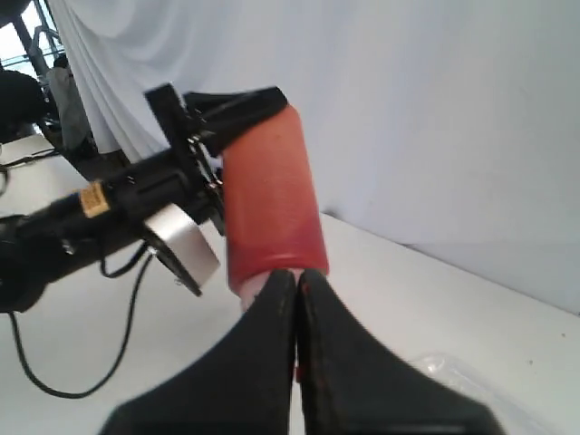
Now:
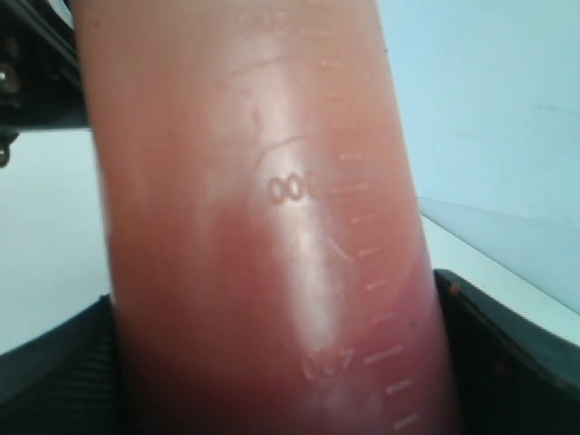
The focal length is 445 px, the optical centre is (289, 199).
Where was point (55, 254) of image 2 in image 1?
[183, 323]
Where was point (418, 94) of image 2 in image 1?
[403, 176]
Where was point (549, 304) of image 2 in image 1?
[526, 303]
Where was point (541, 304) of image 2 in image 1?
[520, 305]
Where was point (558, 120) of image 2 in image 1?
[483, 180]
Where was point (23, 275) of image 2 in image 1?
[165, 339]
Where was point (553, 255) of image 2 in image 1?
[517, 267]
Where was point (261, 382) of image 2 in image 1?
on the gripper
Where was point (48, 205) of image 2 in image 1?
[170, 293]
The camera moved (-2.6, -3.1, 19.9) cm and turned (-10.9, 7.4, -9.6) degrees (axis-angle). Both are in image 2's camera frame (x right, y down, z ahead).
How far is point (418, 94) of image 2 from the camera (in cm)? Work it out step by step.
In image 1: (403, 176)
Lens distortion: small
Without the rotation = (403, 176) rotated by (10.9, -7.4, 9.6) degrees = (355, 106)
Shift in x = 355 - 418 = -63 px
Pixels from centre = 355 - 289 = 66 px
Depth = (focal length × move right - pixels from centre × move ahead) / shift = (445 × (-2.6) - 66 × 19.9) / (-63) = (-1157 - 1313.4) / (-63) = -2470.4 / (-63) = 39.2 cm
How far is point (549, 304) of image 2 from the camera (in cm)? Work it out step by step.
In image 1: (526, 303)
Lens distortion: small
Without the rotation = (526, 303) rotated by (10.9, -7.4, 9.6) degrees = (439, 244)
Shift in x = 439 - 549 = -110 px
Pixels from centre = 439 - 289 = 150 px
Depth = (focal length × move right - pixels from centre × move ahead) / shift = (445 × (-2.6) - 150 × 19.9) / (-110) = (-1157 - 2985) / (-110) = -4142 / (-110) = 37.7 cm
